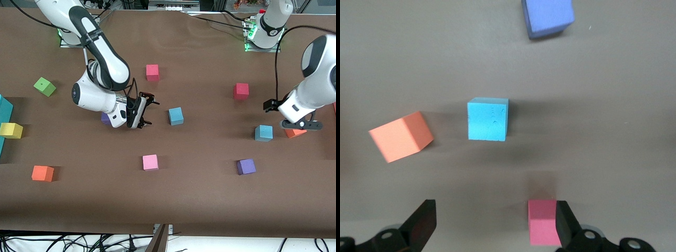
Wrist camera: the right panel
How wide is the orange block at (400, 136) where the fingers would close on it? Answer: 5.9cm.
